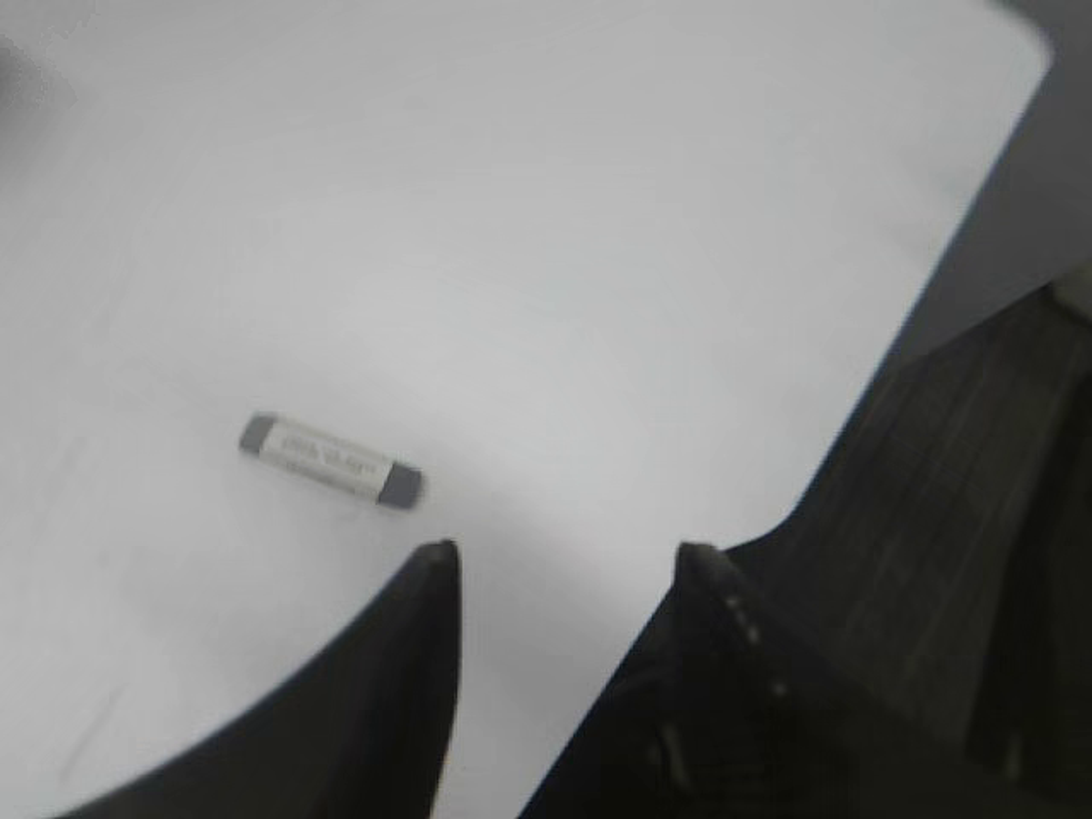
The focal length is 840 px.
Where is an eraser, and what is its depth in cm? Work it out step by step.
Location: (333, 463)
Edges: (245, 428), (422, 495)
Apparent size = sqrt((422 - 245)^2 + (495 - 428)^2) = 189 px
Physical size: about 6.6 cm
Distance = focal length * physical size / apparent size = 840 * 6.6 / 189 = 29.3 cm
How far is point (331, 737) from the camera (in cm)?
7.2
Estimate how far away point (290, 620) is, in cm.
27.9
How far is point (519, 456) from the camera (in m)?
0.317
